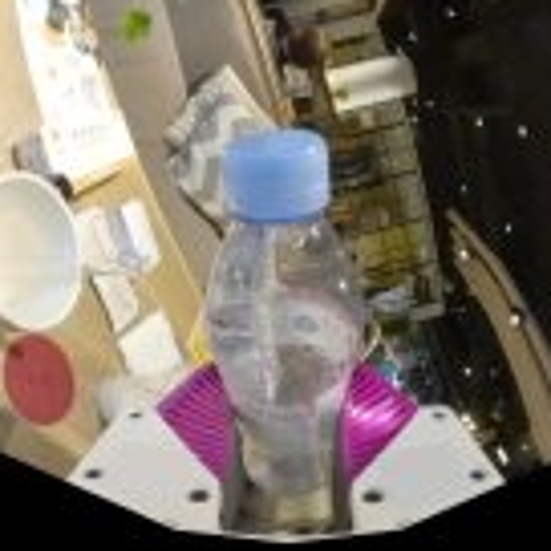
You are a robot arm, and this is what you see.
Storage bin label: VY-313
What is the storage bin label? VY-313
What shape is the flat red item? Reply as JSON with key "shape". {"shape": "round"}
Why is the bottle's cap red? The bottle's cap is actually blue, not red.
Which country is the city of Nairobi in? Kenya
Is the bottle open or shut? The bottle is shut, with its cap on.
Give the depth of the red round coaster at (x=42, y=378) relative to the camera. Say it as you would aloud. Twenty-seven centimetres
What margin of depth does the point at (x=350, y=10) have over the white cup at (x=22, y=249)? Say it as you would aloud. Four hundred twenty-eight centimetres
